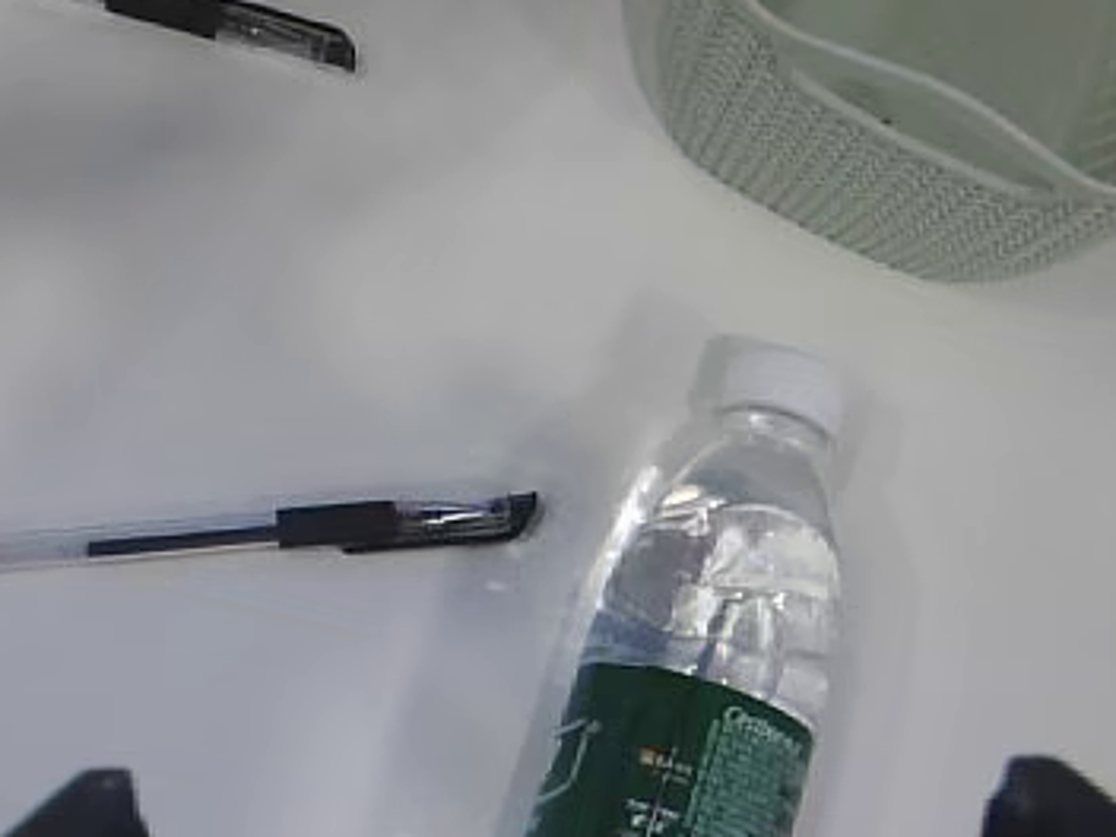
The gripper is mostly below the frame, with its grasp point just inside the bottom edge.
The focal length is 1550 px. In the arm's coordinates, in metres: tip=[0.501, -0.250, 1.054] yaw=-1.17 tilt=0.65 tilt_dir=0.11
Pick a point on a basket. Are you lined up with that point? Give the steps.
Basket: at (962, 20)
Spot straight below the gripper: (309, 795)
Offset right in the picture ~ 0.201 m
Offset up in the picture ~ 0.236 m
Picture right, in the arm's axes = (cos(yaw), sin(yaw)) = (cos(-1.17), sin(-1.17)) = (0.390, -0.921)
Picture up, in the arm's axes = (-sin(yaw), cos(yaw)) = (0.921, 0.390)
Move = offset right * picture right + offset up * picture up = 0.201 * (0.390, -0.921) + 0.236 * (0.921, 0.390) = (0.296, -0.093) m
Target = tip + move = (0.501, -0.250) + (0.296, -0.093) = (0.797, -0.343) m
Distance to move = sqrt(0.296**2 + (-0.093)**2) = 0.310 m
Lined up (within 0.02 m)? 0.310 >= 0.02, so no
